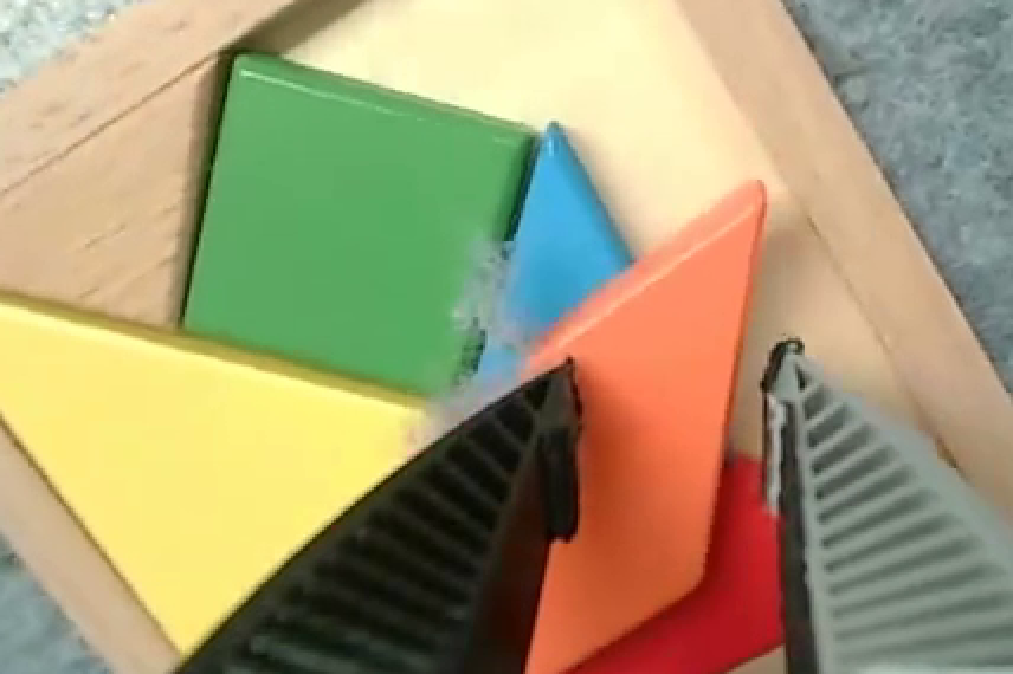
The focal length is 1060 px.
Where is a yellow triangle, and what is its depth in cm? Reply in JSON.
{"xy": [199, 455], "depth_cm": 13.6}
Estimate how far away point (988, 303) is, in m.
0.139
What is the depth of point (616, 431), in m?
0.128
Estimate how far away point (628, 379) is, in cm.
12.6
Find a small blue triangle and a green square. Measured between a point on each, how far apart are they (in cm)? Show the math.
Small blue triangle: pixel (569, 251), depth ≈ 12.9 cm
Green square: pixel (358, 204), depth ≈ 12.8 cm
Offset across the image ≈ 2.6 cm
Depth offset = 12.9 - 12.8 = 0.1 cm
Total distance = √(offset across the image² + depth offset²) = √(2.6² + 0.1²) = 2.6 cm
